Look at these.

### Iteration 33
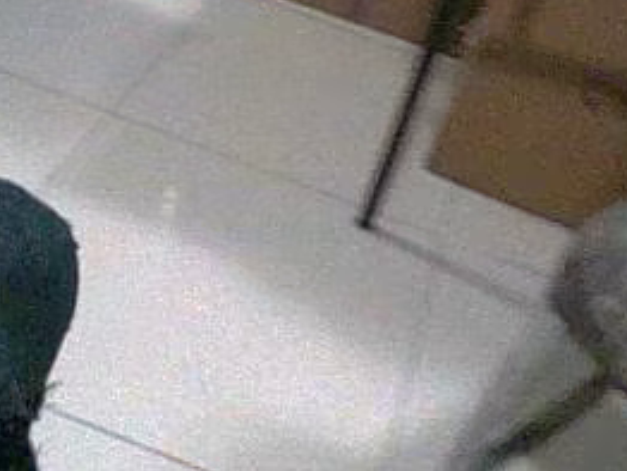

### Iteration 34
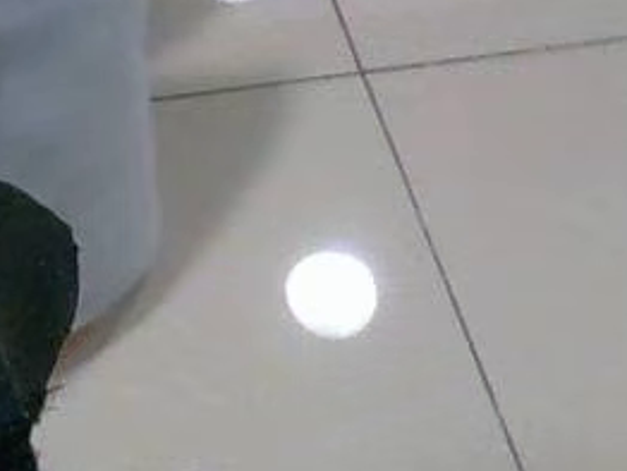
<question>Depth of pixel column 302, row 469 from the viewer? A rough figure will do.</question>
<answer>About 63cm</answer>
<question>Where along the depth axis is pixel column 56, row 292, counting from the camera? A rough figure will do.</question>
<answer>About 10cm</answer>
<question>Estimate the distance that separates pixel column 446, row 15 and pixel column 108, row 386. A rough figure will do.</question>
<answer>About 44cm</answer>
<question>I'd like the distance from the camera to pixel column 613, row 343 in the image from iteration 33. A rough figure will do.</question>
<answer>About 85cm</answer>
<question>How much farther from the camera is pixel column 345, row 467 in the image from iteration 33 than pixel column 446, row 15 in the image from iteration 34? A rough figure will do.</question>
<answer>26cm</answer>
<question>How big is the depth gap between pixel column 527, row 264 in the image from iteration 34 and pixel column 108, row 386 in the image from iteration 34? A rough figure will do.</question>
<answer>About 11cm</answer>
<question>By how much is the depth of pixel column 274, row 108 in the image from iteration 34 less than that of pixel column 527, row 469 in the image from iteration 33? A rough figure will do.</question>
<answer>40cm</answer>
